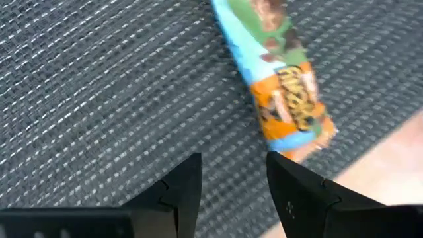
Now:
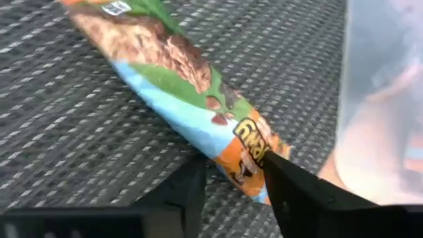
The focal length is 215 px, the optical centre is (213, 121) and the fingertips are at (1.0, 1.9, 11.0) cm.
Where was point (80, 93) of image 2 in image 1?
[189, 19]
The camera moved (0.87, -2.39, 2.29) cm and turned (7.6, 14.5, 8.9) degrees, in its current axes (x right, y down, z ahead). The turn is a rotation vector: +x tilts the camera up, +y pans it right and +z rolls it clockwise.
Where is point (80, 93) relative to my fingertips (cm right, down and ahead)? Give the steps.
Same point in image 1: (189, 19)
Lens distortion: small
Corrected for the turn = (189, 19) rotated by (-7.6, -14.5, -8.9) degrees = (120, 55)
Disparity in x = 120 - 80 = 40 px
Pixels from centre = 120 - 213 = -93 px
Depth = (focal length × move right - pixels from centre × move ahead) / disparity = (215 × 0.87 - (-93) × 2.29) / 40 = (187.05 - (-212.97)) / 40 = 400.02 / 40 = 10.0 cm
Right of the camera = (x - centre x) × depth / focal length = (80 - 213) × 10.0 / 215 = -6.2 cm
Down from the camera = (y - centre y) × depth / focal length = (93 - 121) × 10.0 / 215 = -1.3 cm
Offset = (right, down, depth) - fingertips = (-6.2, -1.3, 10.0) - (1.0, 1.9, 11.0) = (-7.2, -3.2, -1.0) cm
Between the fingers? no
